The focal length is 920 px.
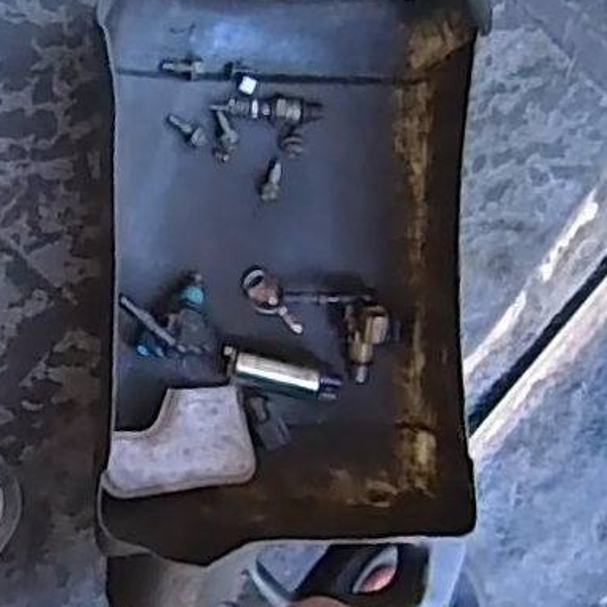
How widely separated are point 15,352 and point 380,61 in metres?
0.253

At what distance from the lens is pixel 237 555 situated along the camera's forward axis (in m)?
0.419

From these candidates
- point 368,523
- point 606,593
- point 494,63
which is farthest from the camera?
point 606,593

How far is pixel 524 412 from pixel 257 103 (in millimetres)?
249

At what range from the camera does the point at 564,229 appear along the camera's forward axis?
54.3 cm

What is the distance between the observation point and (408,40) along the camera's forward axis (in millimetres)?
498

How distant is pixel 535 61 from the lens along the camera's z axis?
53.4 centimetres

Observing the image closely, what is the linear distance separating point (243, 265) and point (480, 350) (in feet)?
0.479

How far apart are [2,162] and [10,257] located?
0.051m

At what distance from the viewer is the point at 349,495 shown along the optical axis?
19.33 inches

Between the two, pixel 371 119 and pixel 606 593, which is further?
pixel 606 593

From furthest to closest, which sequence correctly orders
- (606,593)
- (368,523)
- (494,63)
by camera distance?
(606,593) > (494,63) > (368,523)

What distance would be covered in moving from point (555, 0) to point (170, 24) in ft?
0.744

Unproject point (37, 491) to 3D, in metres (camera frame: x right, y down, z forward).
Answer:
(-0.140, 0.098, 0.480)

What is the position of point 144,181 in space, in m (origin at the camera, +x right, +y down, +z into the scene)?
(-0.084, -0.065, 0.479)

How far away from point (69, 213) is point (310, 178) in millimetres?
131

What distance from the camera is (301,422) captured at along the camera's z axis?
50.0 centimetres

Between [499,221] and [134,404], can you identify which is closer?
[134,404]

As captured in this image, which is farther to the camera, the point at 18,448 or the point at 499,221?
the point at 499,221

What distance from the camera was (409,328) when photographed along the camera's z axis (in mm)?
505

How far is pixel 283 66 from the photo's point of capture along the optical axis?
50.1 cm

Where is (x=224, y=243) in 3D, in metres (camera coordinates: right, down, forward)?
(-0.043, -0.032, 0.492)

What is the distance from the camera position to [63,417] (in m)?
0.484
